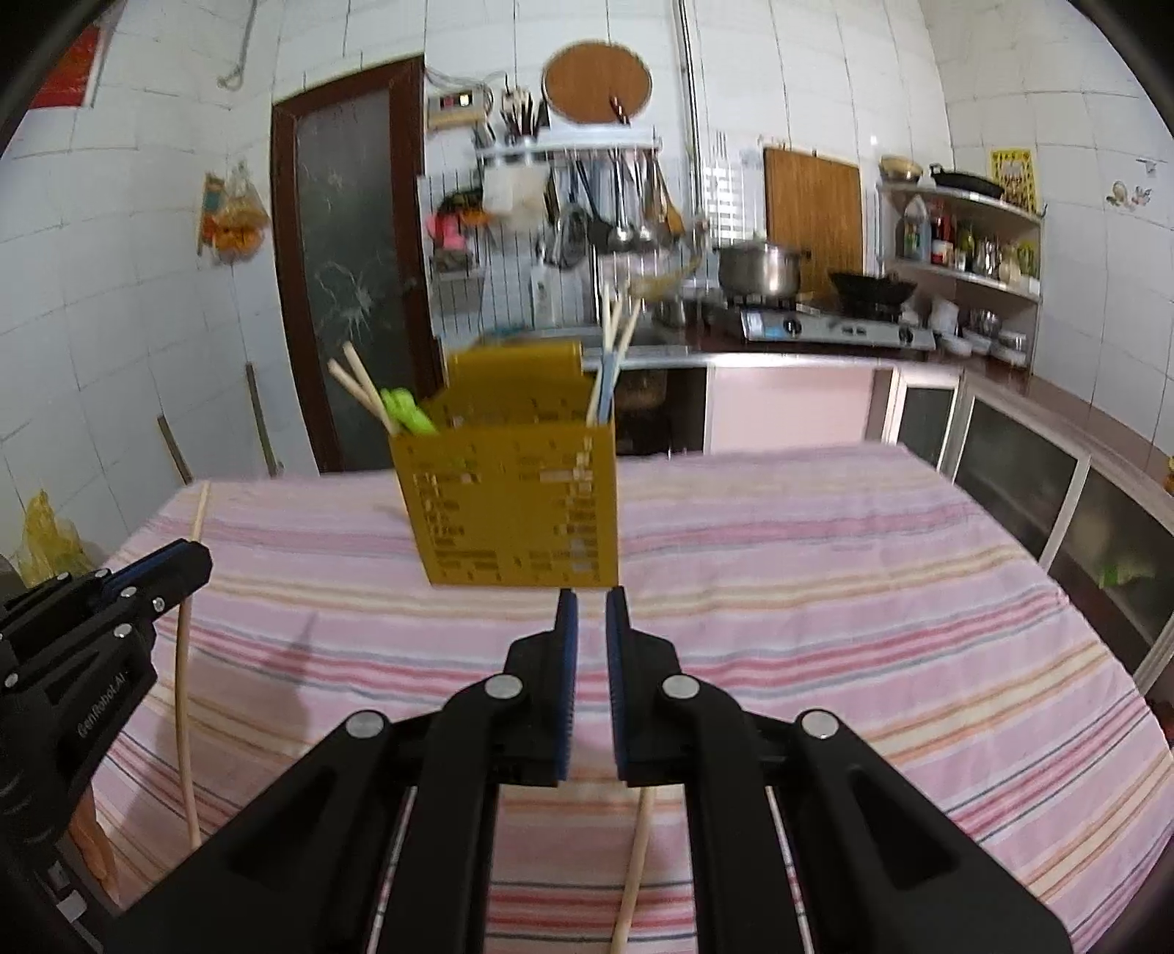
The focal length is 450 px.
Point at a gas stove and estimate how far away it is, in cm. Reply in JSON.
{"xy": [800, 326], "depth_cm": 104.8}
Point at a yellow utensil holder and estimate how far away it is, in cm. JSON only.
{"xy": [507, 494], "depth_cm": 29.7}
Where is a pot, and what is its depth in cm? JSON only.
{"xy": [756, 266], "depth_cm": 107.6}
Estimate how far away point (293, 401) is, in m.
1.559
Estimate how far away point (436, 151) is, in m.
1.175
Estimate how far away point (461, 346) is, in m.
1.513
